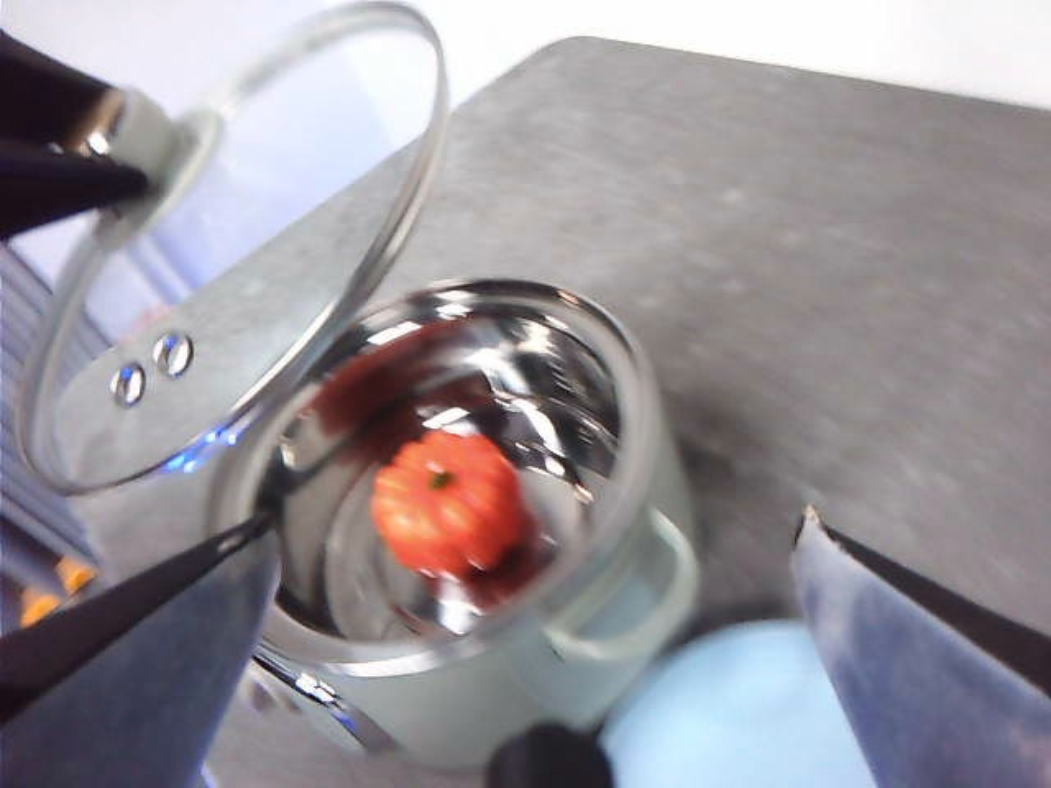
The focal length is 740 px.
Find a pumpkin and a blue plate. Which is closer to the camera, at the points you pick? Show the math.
Pumpkin: at (447, 496), depth ≈ 38.1 cm
Blue plate: at (739, 710), depth ≈ 5.5 cm
Depths: 5.5 < 38.1
Answer: blue plate
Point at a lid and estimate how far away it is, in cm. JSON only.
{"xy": [260, 312], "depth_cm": 70.8}
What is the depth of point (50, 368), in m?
0.302
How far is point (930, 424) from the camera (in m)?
0.448
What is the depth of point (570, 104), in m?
0.850
